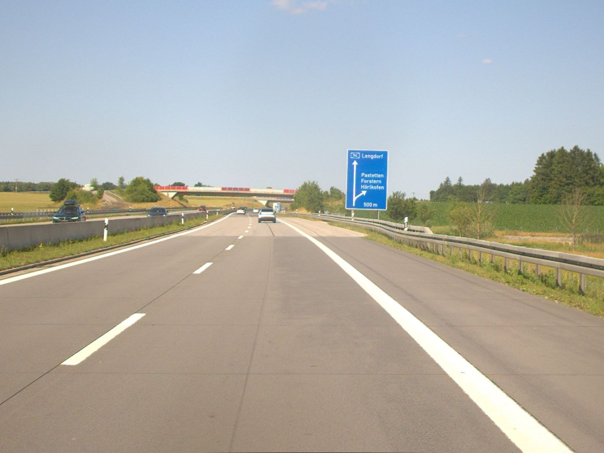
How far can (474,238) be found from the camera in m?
36.5

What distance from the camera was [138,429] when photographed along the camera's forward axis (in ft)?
29.0

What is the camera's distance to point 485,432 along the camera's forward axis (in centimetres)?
891

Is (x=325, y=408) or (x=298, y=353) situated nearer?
(x=325, y=408)

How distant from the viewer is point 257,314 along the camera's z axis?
18.4 meters

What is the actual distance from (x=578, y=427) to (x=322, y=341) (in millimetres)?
6000

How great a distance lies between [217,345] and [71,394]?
4.07m

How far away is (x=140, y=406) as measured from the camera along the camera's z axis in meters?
9.94

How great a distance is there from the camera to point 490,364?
501 inches

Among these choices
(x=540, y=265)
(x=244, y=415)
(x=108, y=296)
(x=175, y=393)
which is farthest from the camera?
(x=540, y=265)

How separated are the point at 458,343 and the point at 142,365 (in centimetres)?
389

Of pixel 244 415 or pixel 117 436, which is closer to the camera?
pixel 117 436

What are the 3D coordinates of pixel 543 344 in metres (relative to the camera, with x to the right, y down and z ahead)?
(2.74, 1.33, 14.69)

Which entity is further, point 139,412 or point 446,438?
point 139,412

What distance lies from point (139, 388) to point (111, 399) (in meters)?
0.68

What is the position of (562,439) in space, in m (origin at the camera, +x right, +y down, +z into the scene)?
(1.73, 1.40, 8.57)

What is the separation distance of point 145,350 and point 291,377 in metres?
2.58

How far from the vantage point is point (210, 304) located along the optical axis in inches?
791

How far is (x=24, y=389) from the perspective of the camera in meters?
10.7

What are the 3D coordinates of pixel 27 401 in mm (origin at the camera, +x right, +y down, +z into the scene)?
(-2150, 1357, 10136)

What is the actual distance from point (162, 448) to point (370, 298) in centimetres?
1395

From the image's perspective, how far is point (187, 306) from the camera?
1976cm

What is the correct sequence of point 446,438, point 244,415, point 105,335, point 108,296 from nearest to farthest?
1. point 446,438
2. point 244,415
3. point 105,335
4. point 108,296
